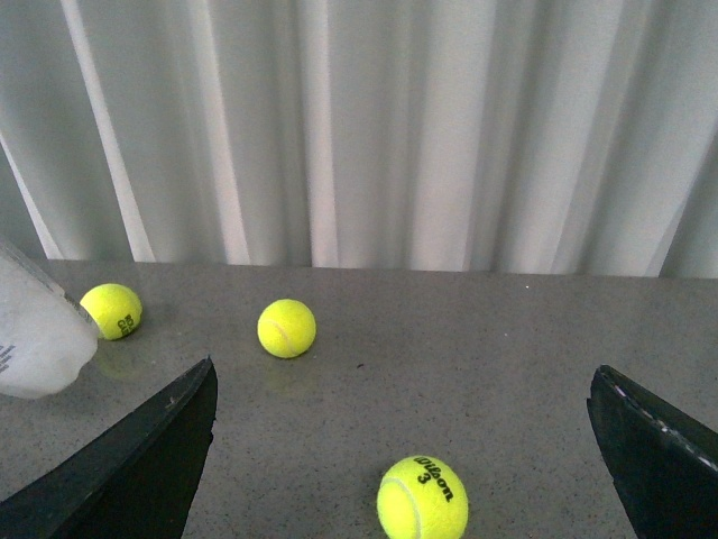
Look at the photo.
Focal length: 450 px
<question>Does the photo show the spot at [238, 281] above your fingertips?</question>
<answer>yes</answer>
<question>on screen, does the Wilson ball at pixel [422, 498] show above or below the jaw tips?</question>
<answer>below</answer>
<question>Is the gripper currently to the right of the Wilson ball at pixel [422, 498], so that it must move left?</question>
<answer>no</answer>
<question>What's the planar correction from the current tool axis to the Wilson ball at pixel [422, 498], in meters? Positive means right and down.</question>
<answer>(0.036, 0.226)</answer>
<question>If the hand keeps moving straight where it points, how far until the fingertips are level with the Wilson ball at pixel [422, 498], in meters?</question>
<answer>0.119</answer>
